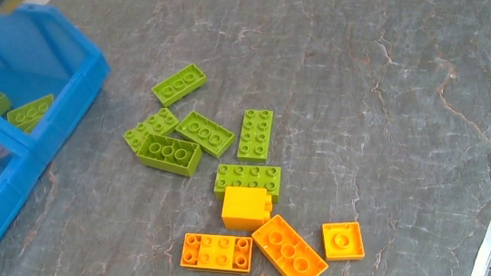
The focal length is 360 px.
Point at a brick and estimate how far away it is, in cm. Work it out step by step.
Location: (289, 252)
Opposite edges: (274, 265), (302, 238)
Size in pixels = √((302 − 274)² + (265 − 238)²) = 39 px
Actual size ≈ 3.5 cm
Depth = focal length × actual size / size in pixels = 360 × 3.5 / 39 = 32.3 cm
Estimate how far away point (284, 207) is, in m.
0.35
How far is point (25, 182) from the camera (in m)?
0.39
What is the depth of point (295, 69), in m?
0.43
